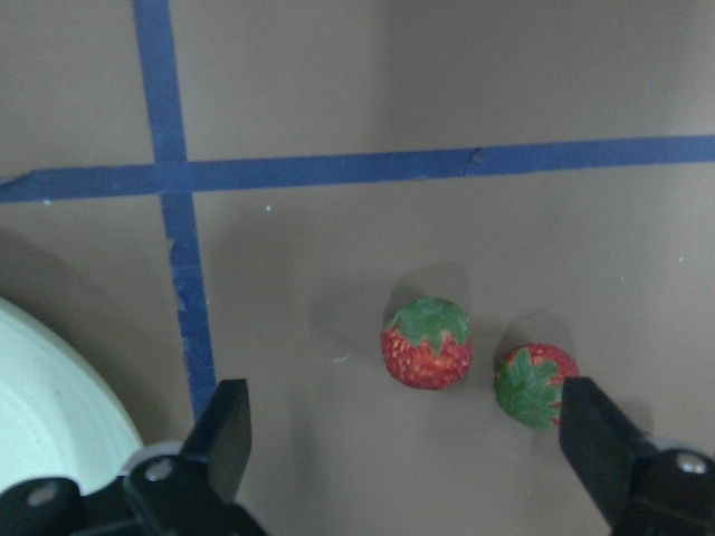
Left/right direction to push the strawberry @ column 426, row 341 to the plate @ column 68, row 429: left.
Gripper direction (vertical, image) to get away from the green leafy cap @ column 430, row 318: down.
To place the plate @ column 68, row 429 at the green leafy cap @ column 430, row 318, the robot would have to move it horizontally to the right in the image.
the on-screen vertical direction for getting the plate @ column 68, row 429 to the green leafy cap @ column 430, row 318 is up
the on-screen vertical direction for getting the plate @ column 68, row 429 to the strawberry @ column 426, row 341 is up
